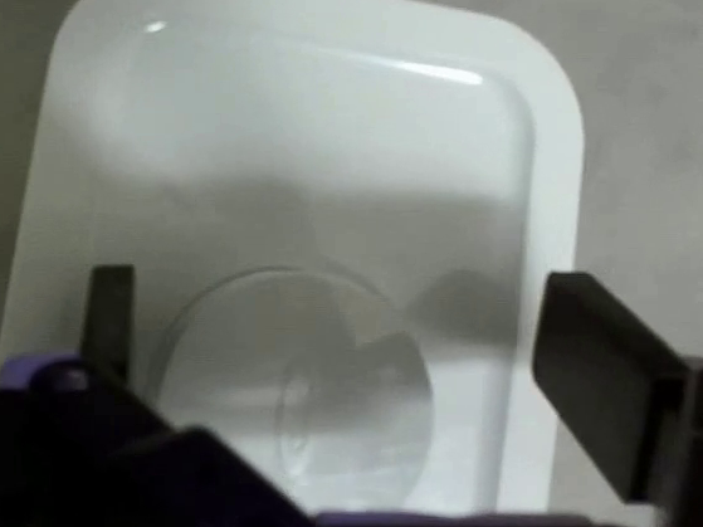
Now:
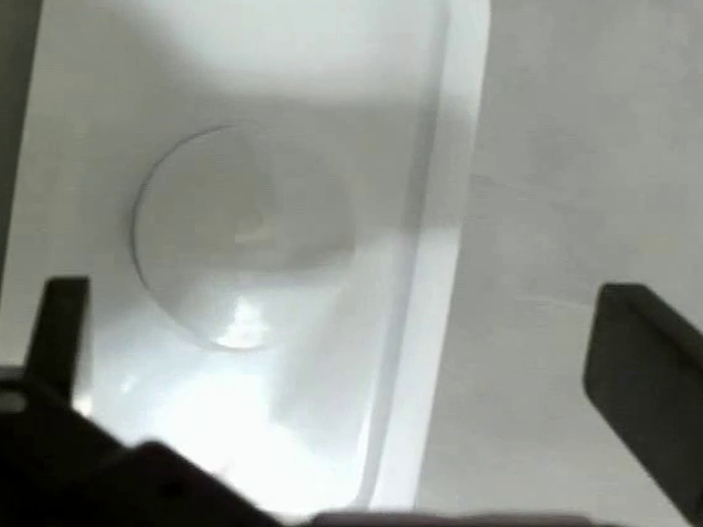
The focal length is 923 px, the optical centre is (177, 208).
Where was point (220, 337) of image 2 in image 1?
out of view
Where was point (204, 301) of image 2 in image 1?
out of view
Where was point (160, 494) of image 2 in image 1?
on the gripper
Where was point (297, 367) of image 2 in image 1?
out of view
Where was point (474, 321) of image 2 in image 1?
out of view
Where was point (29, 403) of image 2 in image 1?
on the gripper
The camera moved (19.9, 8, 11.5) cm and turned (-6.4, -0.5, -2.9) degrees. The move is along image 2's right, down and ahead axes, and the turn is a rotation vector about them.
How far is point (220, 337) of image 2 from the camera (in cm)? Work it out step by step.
Match in image 1: out of view, so can't triangulate
Estimated depth ~ 25.1 cm
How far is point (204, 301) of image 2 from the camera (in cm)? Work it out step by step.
Match in image 1: out of view, so can't triangulate
Estimated depth ~ 25.1 cm
